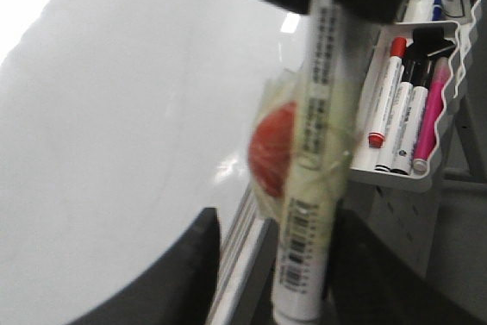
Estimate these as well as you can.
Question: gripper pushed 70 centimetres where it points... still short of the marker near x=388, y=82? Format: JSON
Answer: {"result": false}

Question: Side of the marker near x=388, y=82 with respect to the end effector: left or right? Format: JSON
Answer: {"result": "right"}

